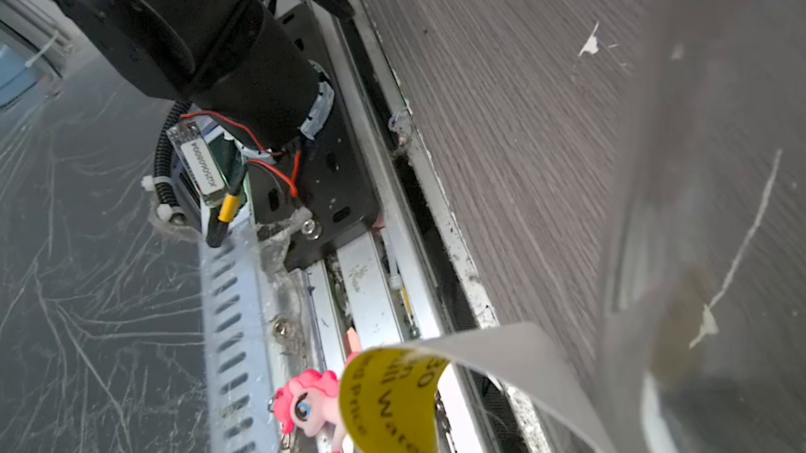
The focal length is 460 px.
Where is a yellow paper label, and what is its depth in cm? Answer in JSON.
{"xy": [388, 384], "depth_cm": 9.9}
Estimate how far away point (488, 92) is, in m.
0.241
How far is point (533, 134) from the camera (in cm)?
22.0
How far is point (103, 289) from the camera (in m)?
0.298
